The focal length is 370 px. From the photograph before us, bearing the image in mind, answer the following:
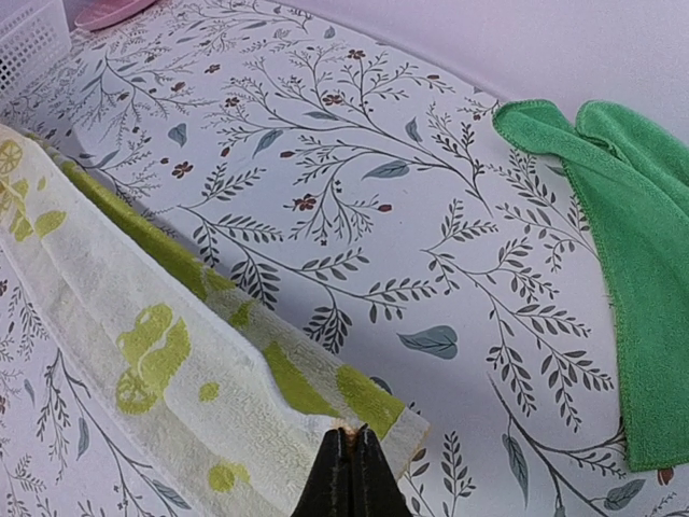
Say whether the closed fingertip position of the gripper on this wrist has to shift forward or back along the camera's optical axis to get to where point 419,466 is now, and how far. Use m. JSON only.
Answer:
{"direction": "forward", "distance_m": 0.063}

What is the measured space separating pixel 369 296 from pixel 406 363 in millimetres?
42

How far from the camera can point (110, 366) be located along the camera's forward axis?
0.613ft

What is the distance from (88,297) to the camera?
20.3 centimetres

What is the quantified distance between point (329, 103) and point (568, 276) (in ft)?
0.719

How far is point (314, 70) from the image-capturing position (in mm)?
306

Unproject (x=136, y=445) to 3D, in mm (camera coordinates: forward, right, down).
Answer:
(163, -118, 106)

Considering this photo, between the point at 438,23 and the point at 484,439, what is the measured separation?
1.112ft

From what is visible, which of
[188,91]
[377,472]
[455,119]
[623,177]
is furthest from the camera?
[188,91]

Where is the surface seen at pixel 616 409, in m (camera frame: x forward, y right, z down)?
(0.156, 0.153, 0.087)

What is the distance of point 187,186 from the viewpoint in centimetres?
24.9

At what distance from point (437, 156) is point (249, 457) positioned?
0.721 feet

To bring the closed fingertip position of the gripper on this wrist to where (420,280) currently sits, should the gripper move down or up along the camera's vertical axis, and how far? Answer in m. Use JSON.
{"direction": "up", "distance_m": 0.038}

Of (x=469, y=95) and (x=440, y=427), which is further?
(x=469, y=95)

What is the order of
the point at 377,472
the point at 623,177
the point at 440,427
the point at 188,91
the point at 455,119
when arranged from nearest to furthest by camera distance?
1. the point at 377,472
2. the point at 440,427
3. the point at 623,177
4. the point at 455,119
5. the point at 188,91

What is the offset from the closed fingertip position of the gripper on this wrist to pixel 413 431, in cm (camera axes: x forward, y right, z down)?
(5.9, 3.0, 2.8)

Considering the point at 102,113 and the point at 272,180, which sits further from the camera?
the point at 102,113

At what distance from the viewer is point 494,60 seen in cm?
27.7

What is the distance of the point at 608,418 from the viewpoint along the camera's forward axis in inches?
6.08

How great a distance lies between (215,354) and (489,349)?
5.47 inches

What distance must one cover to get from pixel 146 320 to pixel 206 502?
104mm

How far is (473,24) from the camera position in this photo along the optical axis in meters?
0.267

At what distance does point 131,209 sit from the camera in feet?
0.773

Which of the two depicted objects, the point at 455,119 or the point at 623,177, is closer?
the point at 623,177

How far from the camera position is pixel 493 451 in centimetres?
15.6

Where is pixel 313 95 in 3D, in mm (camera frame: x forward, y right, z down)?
(287, -27, -134)

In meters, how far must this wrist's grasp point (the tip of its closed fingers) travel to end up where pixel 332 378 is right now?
0.080
